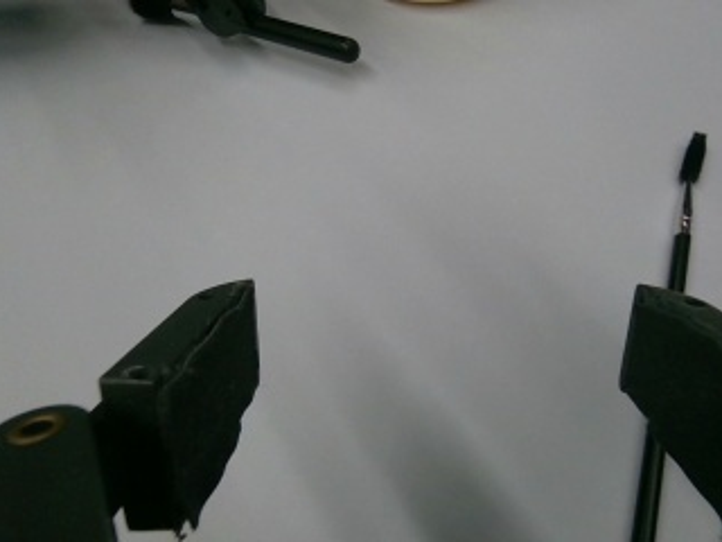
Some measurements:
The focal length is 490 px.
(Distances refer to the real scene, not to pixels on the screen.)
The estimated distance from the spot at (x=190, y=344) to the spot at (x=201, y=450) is 1.6 centimeters.
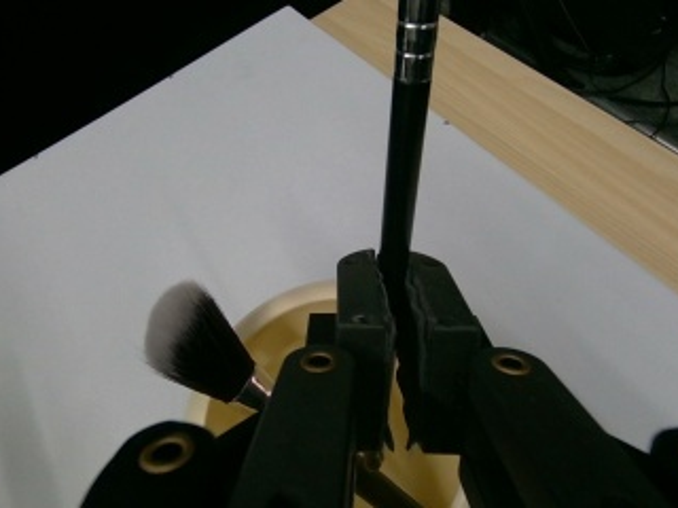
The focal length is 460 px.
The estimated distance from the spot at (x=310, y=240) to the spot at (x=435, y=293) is 20.3 centimeters.
